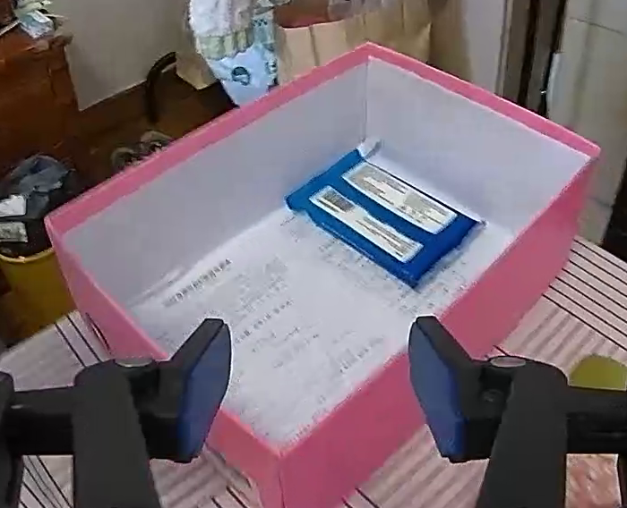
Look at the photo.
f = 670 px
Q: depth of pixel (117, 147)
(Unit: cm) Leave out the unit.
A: 158.2
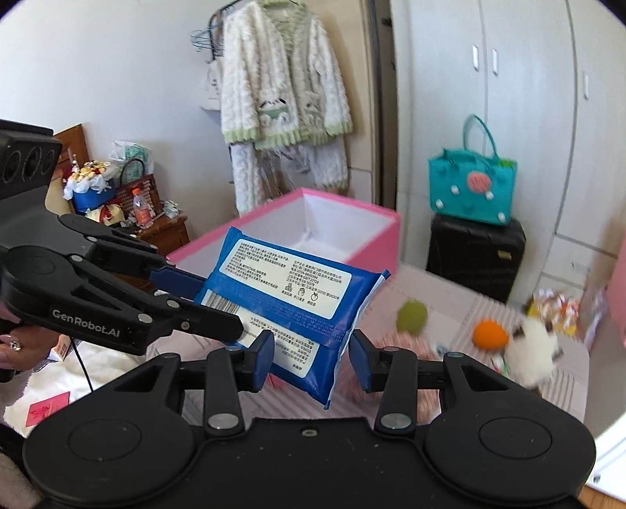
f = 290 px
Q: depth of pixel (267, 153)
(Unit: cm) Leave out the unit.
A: 150.7
